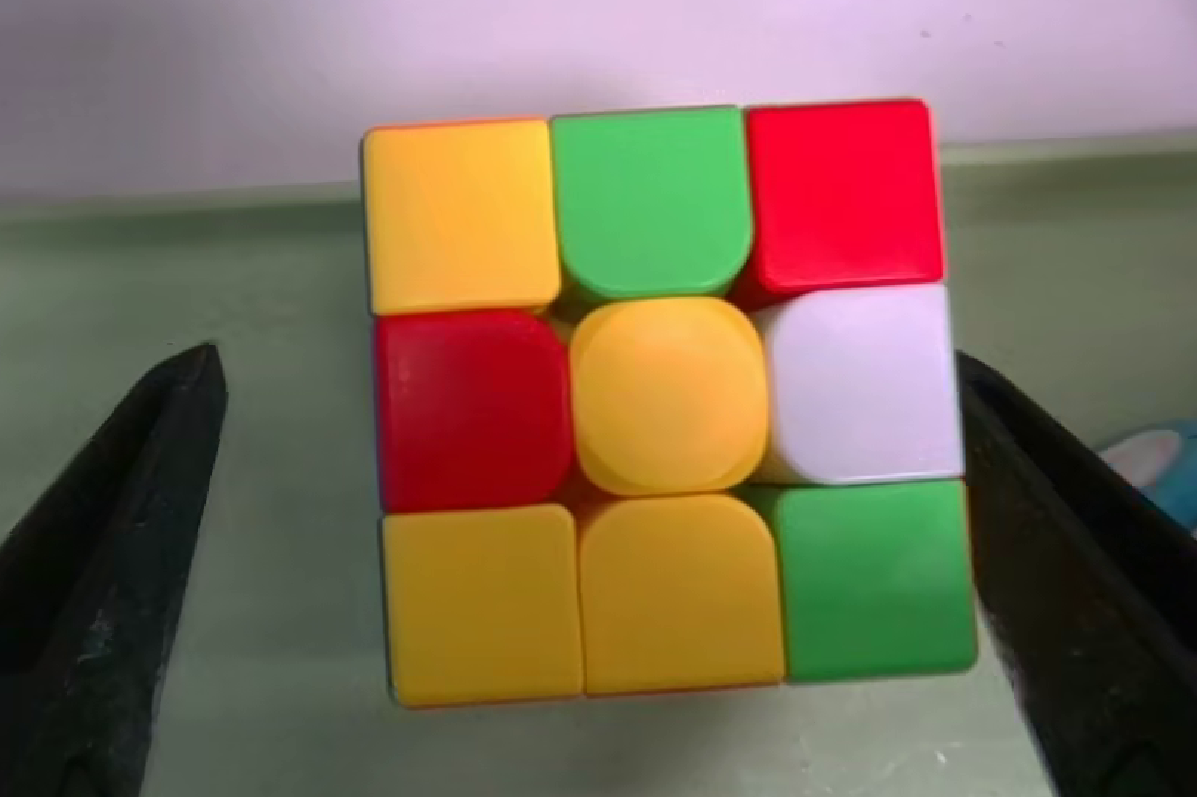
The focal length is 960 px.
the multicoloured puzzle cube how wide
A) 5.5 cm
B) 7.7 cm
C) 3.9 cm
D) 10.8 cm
A
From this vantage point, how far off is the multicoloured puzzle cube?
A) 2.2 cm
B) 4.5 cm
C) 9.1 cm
C
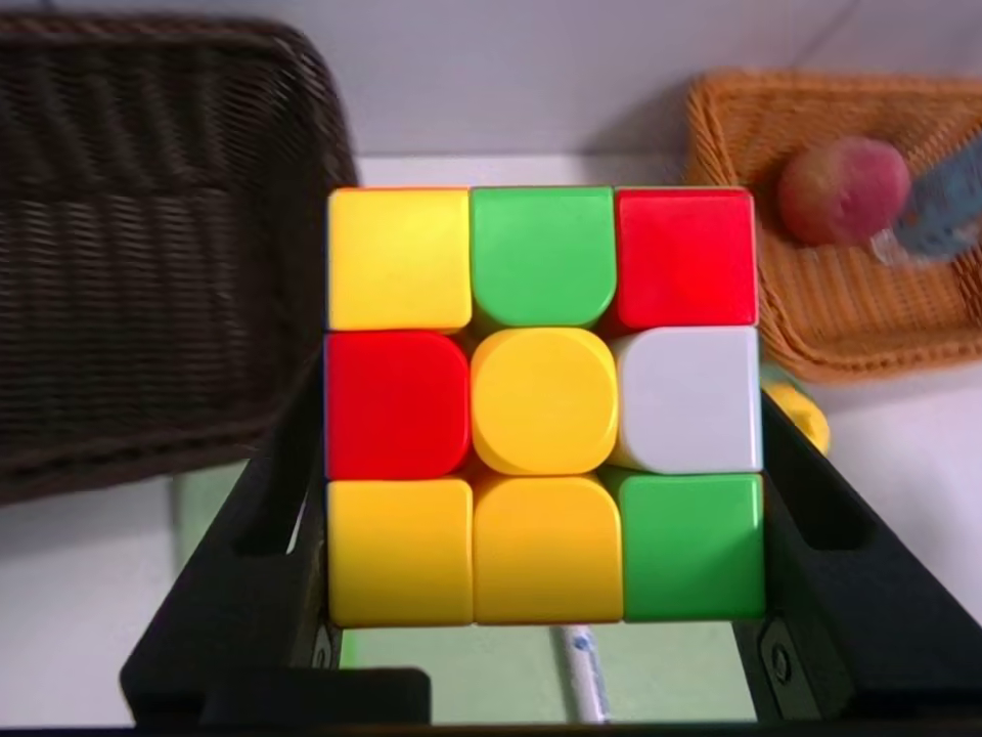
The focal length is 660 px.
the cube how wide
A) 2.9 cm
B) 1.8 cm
B
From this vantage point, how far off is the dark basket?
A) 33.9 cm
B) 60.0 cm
A
